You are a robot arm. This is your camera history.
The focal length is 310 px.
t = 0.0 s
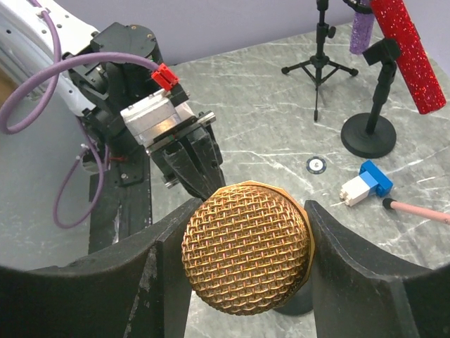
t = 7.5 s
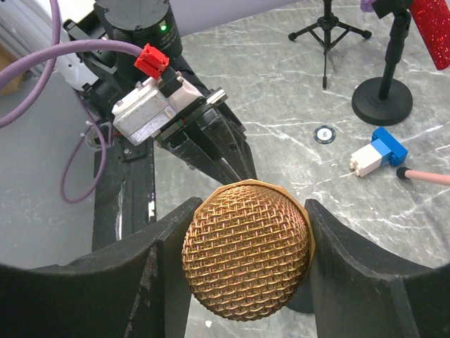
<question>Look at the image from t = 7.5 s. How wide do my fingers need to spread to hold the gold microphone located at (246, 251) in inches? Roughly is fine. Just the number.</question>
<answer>2</answer>
